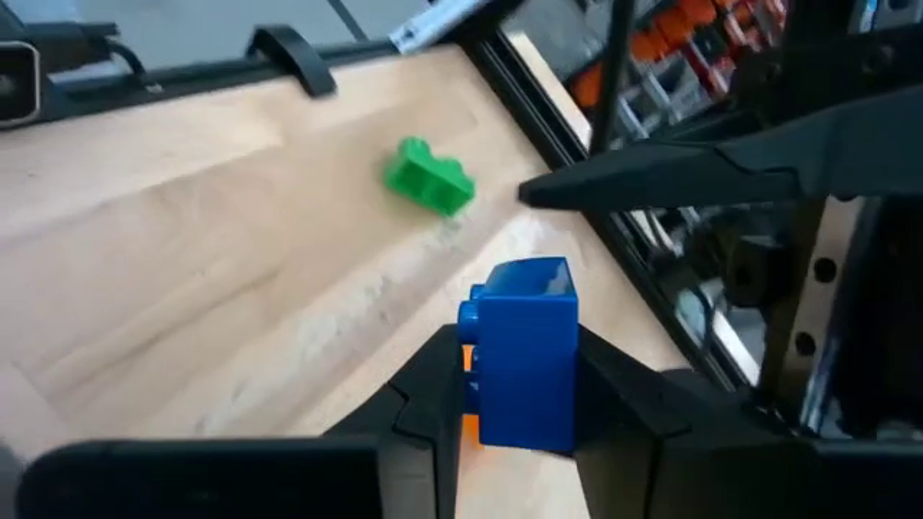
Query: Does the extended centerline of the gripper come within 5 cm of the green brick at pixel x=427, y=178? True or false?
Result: true
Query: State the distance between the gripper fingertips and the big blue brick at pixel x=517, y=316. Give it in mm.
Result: about 21 mm
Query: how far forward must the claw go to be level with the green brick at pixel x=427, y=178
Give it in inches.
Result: about 9.8 in
